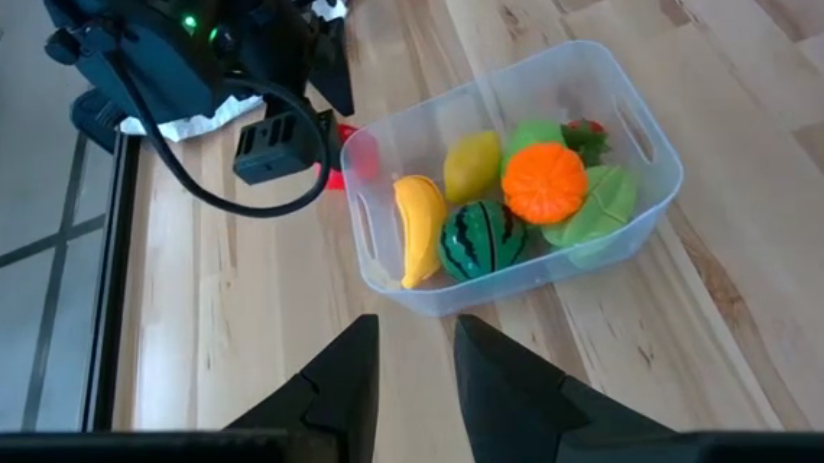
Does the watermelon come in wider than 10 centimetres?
no

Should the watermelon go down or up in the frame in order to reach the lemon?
up

